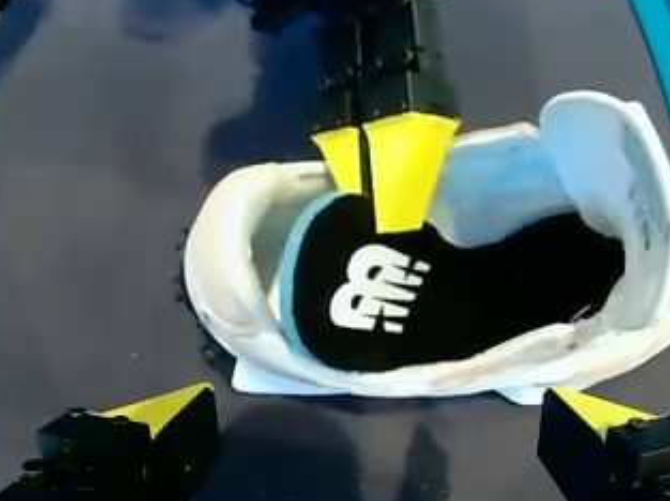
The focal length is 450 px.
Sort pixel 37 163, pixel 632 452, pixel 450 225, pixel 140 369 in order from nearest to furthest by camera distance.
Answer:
1. pixel 632 452
2. pixel 450 225
3. pixel 140 369
4. pixel 37 163

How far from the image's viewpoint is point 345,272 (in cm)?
13.5

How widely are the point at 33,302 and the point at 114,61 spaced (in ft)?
0.594

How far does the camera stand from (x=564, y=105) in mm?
123

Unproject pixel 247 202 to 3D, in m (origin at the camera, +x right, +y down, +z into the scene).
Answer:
(-0.026, -0.014, 0.130)

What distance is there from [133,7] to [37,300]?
24.1 centimetres

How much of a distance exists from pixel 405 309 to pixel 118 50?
28.9 centimetres

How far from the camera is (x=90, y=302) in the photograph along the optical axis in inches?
8.98

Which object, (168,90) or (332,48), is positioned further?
(168,90)

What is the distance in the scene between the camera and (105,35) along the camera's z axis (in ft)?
0.965

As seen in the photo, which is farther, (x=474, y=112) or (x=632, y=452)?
(x=474, y=112)

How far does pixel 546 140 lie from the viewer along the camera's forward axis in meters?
0.142

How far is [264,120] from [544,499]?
0.925ft

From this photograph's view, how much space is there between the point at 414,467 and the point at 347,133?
168 millimetres

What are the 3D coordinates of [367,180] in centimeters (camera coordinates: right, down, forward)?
(1.0, -2.3, 14.5)

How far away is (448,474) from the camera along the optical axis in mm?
210

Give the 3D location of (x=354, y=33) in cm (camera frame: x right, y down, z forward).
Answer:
(0.6, -7.8, 14.8)

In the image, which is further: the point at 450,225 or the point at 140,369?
the point at 140,369

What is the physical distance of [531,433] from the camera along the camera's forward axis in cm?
21.8

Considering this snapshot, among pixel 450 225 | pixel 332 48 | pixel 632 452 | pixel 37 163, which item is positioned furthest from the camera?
pixel 37 163

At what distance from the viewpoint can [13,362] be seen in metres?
0.211

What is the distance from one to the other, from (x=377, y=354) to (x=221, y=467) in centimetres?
12.2

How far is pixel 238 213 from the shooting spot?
0.417ft
